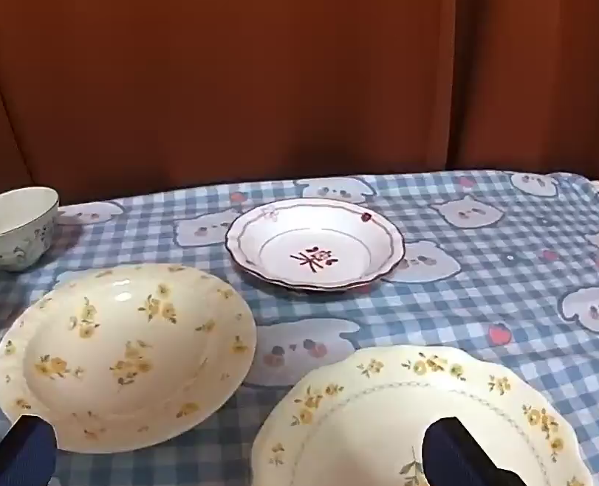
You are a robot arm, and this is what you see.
### Let me know whether pixel (x=439, y=129) is farther from the camera than 310 millimeters. Write 1 for yes and 0 for no.
1

### Verify: pixel (x=43, y=0) has smaller depth from the camera than pixel (x=165, y=363). Write 1 for yes and 0 for no.
0

### Which of pixel (x=589, y=322) and pixel (x=511, y=435) is at the front, depth-wise?
Going with pixel (x=511, y=435).

### Could you estimate how far pixel (x=227, y=63) is from the camera?
I'd estimate 541 millimeters.

